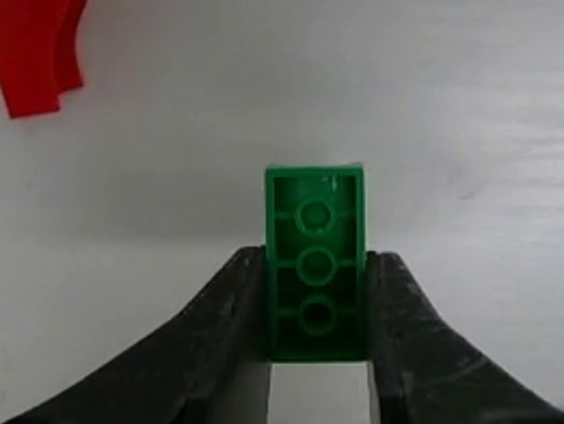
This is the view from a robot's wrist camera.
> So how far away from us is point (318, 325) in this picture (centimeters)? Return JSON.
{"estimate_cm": 14}
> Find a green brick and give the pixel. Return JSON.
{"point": [316, 232]}
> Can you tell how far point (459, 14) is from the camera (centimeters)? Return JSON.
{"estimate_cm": 16}
